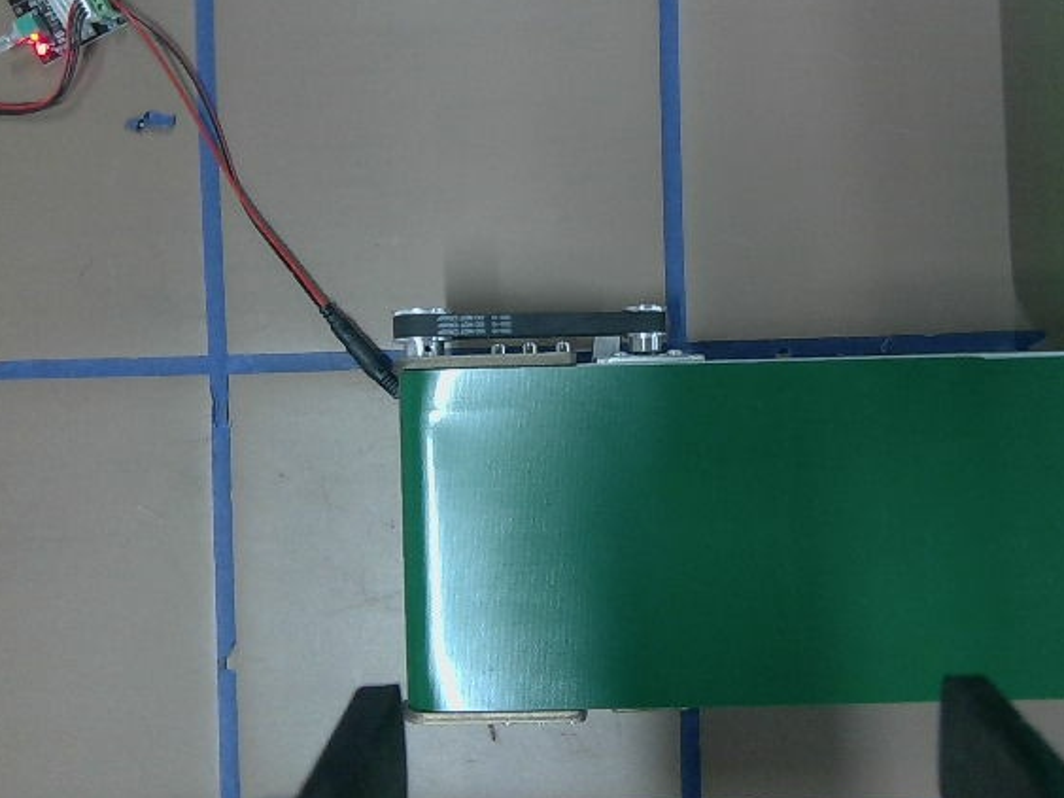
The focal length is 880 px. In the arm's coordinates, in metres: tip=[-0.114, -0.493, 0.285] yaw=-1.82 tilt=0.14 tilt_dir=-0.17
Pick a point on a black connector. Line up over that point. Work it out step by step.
Black connector: pixel (367, 354)
Going straight down, the gripper lands at: (636, 533)
Offset right in the image ≈ -0.135 m
Offset up in the image ≈ 0.084 m
Image right, in the arm's axes = (cos(yaw), sin(yaw)) = (cos(-1.82), sin(-1.82)) = (-0.247, -0.969)
Image up, in the arm's axes = (-sin(yaw), cos(yaw)) = (0.969, -0.247)
Move = offset right × image right + offset up × image up = -0.135 × (-0.247, -0.969) + 0.084 × (0.969, -0.247) = (0.115, 0.110) m
Goal = tip + move = (-0.114, -0.493) + (0.115, 0.110) = (0.001, -0.383) m
Distance to move = √(0.115² + 0.110²) = 0.159 m
Lined up to begin with (within 0.02 m)? 0.159 ≥ 0.02, so no
